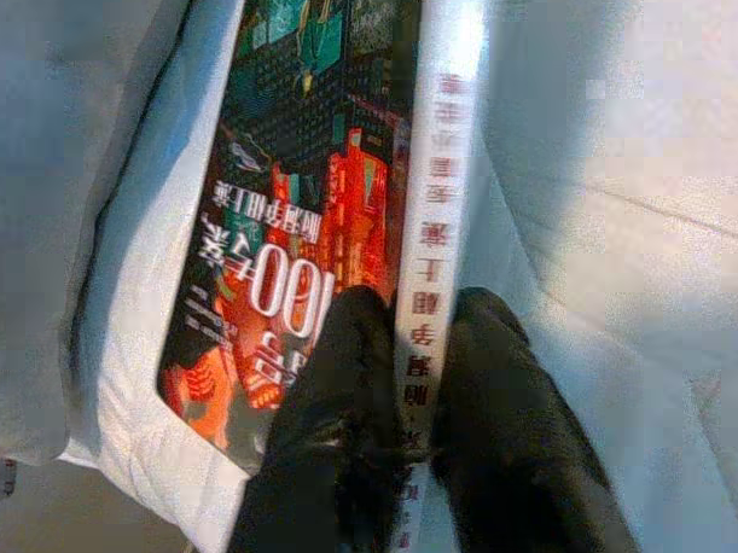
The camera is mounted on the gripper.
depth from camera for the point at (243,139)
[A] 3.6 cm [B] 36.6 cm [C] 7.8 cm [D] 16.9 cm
D
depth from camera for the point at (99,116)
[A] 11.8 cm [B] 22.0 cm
B
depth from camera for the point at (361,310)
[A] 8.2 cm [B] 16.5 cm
A
